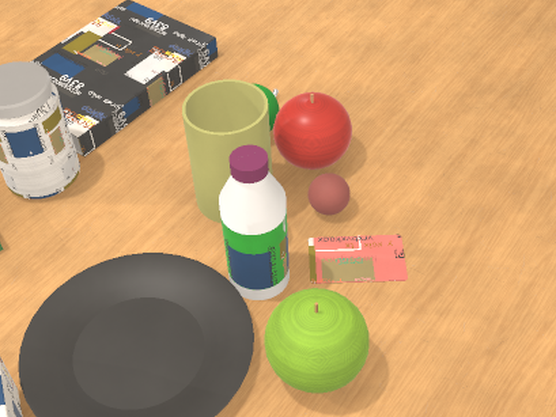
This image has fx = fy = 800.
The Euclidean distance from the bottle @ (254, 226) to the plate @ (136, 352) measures 6 inches.
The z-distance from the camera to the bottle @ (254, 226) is 25 inches.
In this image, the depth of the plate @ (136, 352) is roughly 26 inches.
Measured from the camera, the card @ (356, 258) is 29 inches away.
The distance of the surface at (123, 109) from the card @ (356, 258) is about 12 inches.
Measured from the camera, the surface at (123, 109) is 34 inches away.
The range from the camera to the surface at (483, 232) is 29 inches.
